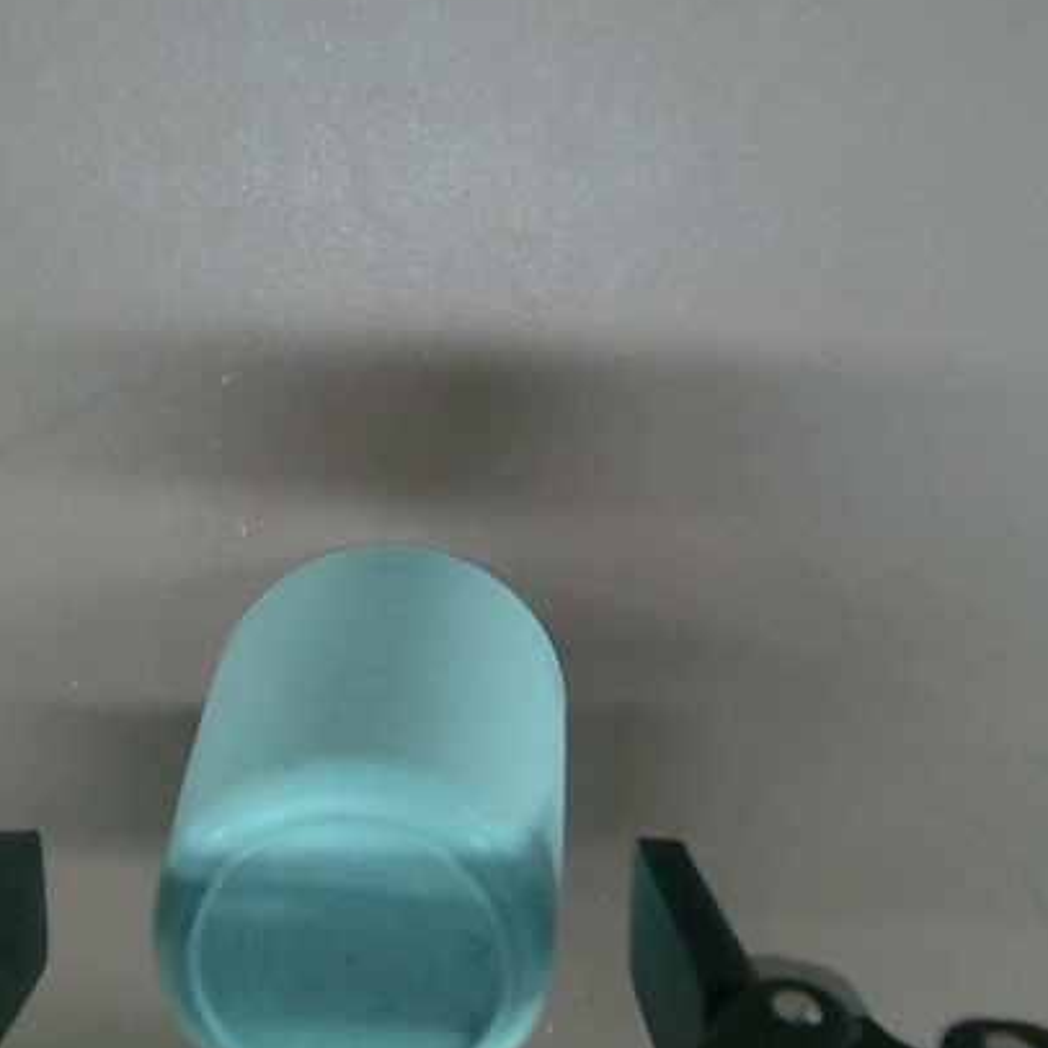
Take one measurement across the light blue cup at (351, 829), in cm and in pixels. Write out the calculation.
Actual size ~ 5.5 cm
Edge pixels: (177, 815), (560, 846)
Size in the image = sqrt((560 - 177)**2 + (846 - 815)**2) = 384 px
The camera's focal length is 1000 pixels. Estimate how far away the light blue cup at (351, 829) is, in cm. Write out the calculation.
Depth = focal length * actual size / size in the image = 1000 * 5.5 / 384 = 14.3 cm
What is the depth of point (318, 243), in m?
0.196
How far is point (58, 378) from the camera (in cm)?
20.3
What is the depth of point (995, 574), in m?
0.207
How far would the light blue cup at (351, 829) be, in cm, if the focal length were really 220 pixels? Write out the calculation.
Depth = focal length * actual size / size in the image = 220 * 5.5 / 384 = 3.2 cm
